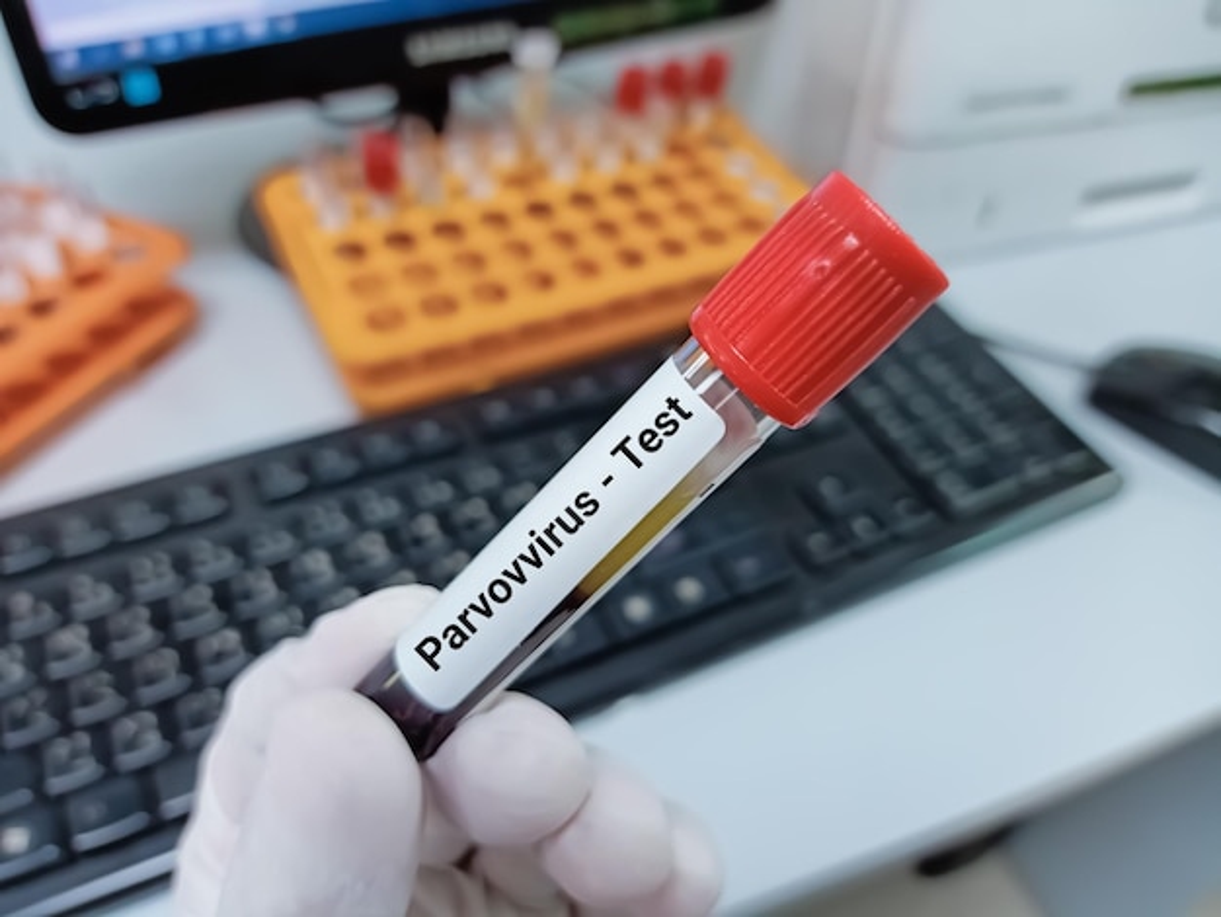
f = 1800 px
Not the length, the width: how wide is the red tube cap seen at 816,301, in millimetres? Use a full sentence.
To grasp the red tube cap seen at 816,301, the gripper must open about 19 mm.
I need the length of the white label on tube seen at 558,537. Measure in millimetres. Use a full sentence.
Judging from the image, the white label on tube seen at 558,537 is about 51 mm long.
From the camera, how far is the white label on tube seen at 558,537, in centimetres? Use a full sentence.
Seen from the camera, the white label on tube seen at 558,537 lies at a depth of 22.2 cm.
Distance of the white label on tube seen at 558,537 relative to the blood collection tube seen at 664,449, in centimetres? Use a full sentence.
The vector from the blood collection tube seen at 664,449 to the white label on tube seen at 558,537 has a length of 1.8 cm.
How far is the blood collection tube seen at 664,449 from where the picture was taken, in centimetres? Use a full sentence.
In this image, the depth of the blood collection tube seen at 664,449 is roughly 21.5 cm.
